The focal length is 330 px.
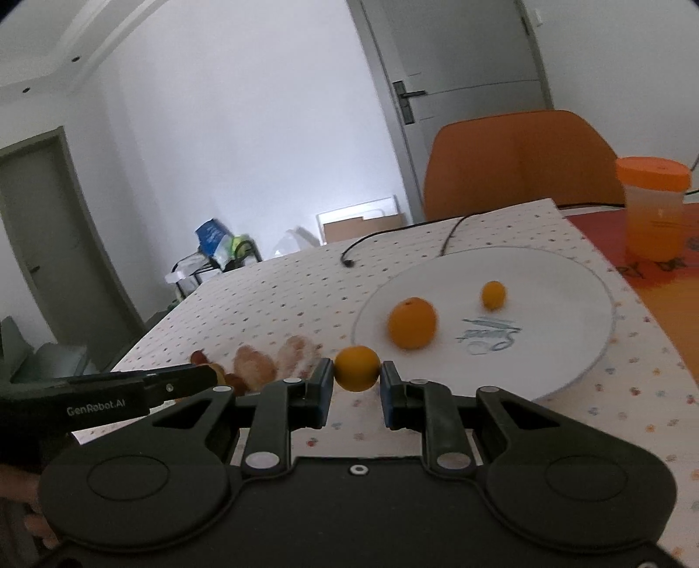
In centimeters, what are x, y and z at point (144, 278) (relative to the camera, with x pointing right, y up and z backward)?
(-175.2, 9.6, -224.3)

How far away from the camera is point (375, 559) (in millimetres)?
34

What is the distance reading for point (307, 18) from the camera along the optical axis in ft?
4.060

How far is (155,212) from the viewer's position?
6.386ft

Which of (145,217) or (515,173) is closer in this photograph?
(515,173)

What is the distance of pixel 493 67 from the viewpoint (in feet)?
3.957

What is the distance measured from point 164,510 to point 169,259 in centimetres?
251.3

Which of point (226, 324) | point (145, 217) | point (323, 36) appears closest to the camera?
point (226, 324)

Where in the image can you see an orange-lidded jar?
[652,205]

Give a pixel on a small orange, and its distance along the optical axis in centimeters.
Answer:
(357, 368), 12.4 centimeters

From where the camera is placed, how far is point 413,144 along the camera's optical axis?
1486 millimetres

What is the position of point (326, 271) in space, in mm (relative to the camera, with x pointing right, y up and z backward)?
(-49, 27, -472)

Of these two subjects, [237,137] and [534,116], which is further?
[237,137]

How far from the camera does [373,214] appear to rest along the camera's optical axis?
169.3cm

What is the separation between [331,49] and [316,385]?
5.712 ft

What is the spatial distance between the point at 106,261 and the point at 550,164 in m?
2.895

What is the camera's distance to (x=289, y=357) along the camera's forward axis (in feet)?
0.926

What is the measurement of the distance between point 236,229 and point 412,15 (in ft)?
5.223

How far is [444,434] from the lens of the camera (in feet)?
0.219

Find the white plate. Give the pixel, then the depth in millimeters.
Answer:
[568,279], 235 millimeters
